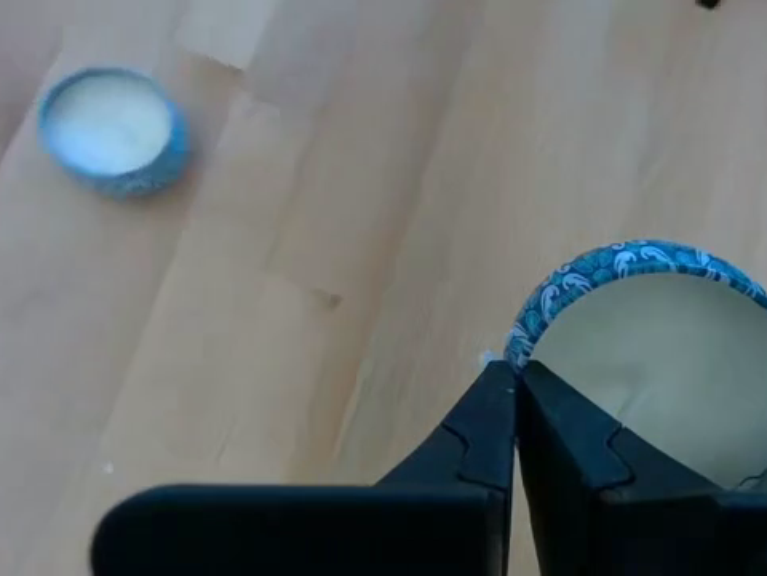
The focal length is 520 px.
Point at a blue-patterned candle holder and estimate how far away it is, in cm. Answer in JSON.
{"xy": [620, 261], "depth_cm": 10.4}
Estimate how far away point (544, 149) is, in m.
0.192
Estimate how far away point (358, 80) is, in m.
0.331
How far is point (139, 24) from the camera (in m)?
0.299
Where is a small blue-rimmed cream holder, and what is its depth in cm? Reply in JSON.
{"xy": [141, 181], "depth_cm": 26.5}
